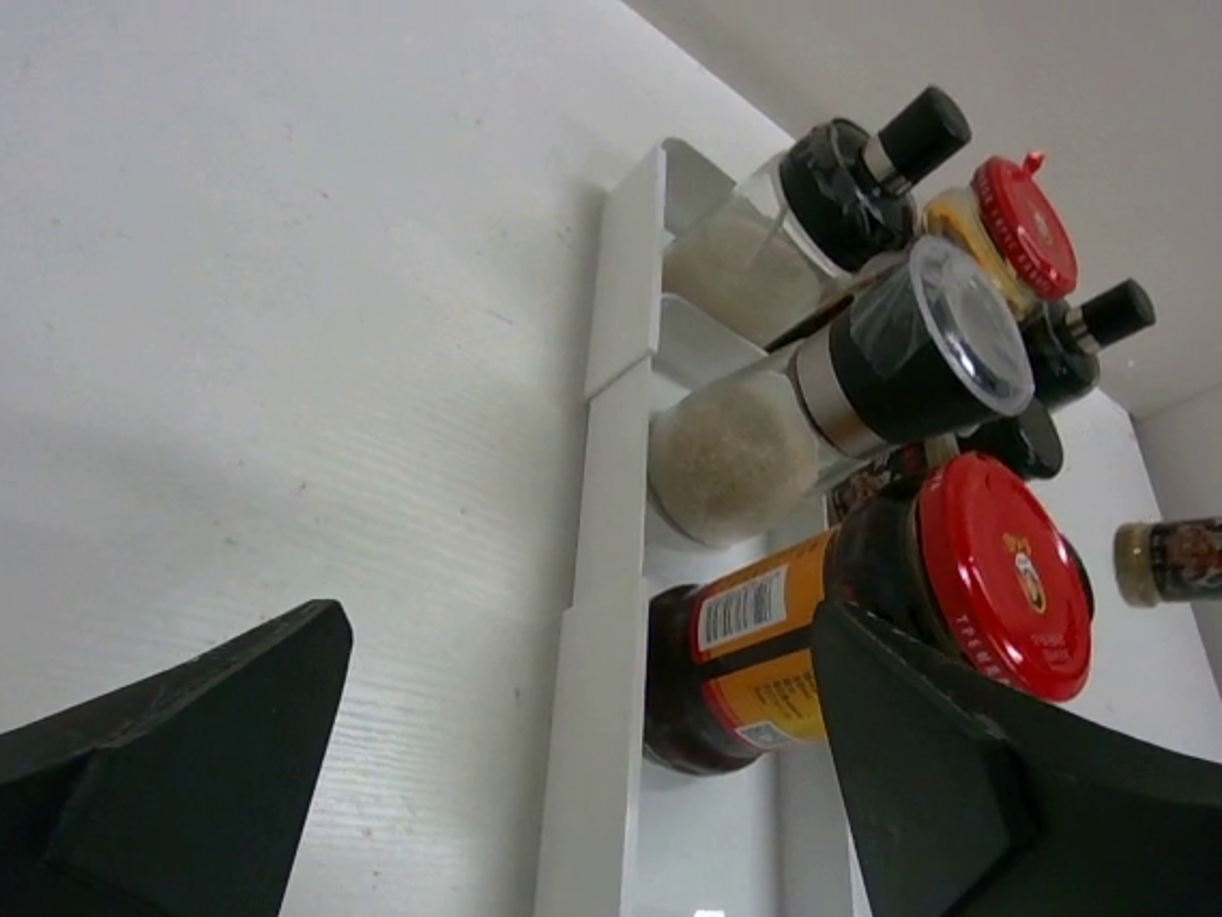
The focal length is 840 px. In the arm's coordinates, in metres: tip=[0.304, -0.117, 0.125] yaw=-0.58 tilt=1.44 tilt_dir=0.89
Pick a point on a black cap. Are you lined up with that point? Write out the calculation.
Black cap: pixel (930, 129)
Where the gripper would land if it went straight down: (327, 752)
Gap right in the picture ≈ 0.121 m
Gap up in the picture ≈ 0.205 m
Picture right, in the arm's axes = (cos(yaw), sin(yaw)) = (cos(-0.58), sin(-0.58)) = (0.836, -0.548)
Picture up, in the arm's axes = (-sin(yaw), cos(yaw)) = (0.548, 0.836)
Move = gap right · picture right + gap up · picture up = 0.121 · (0.836, -0.548) + 0.205 · (0.548, 0.836) = (0.213, 0.105) m
New position = tip + move = (0.304, -0.117) + (0.213, 0.105) = (0.517, -0.012) m
Length of the move = √(0.213² + 0.105²) = 0.237 m
Lined up (within 0.02 m)? 0.237 ≥ 0.02, so no
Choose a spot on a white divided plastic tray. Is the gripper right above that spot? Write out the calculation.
White divided plastic tray: pixel (692, 896)
Where the gripper would land if it went straight down: (327, 752)
Gap right in the picture ≈ 0.132 m
Gap up in the picture ≈ -0.027 m
Picture right, in the arm's axes = (cos(yaw), sin(yaw)) = (cos(-0.58), sin(-0.58)) = (0.836, -0.548)
Picture up, in the arm's axes = (-sin(yaw), cos(yaw)) = (0.548, 0.836)
Move = gap right · picture right + gap up · picture up = 0.132 · (0.836, -0.548) + (-0.027) · (0.548, 0.836) = (0.096, -0.095) m
New position = tip + move = (0.304, -0.117) + (0.096, -0.095) = (0.400, -0.212) m
Length of the move = √(0.096² + (-0.095)²) = 0.135 m
Lined up (within 0.02 m)? 0.135 ≥ 0.02, so no
